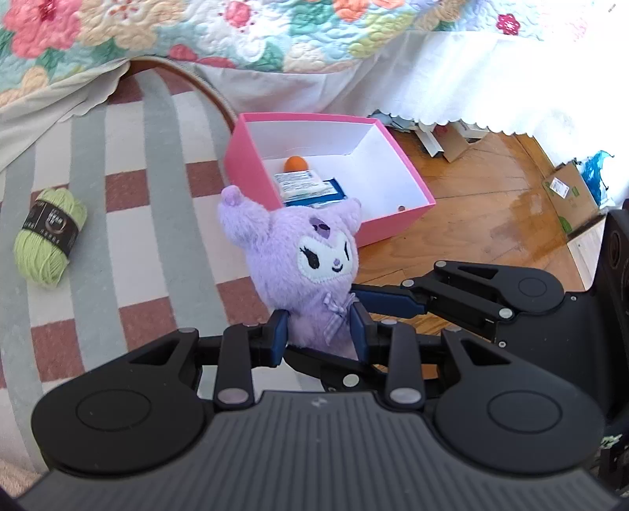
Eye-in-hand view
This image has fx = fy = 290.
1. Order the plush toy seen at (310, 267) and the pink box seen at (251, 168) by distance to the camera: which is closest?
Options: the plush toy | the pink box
the plush toy
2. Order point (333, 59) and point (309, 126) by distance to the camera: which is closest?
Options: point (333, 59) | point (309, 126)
point (333, 59)
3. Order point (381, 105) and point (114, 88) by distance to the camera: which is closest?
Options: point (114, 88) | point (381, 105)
point (114, 88)
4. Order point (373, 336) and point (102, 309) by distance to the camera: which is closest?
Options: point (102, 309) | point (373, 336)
point (373, 336)
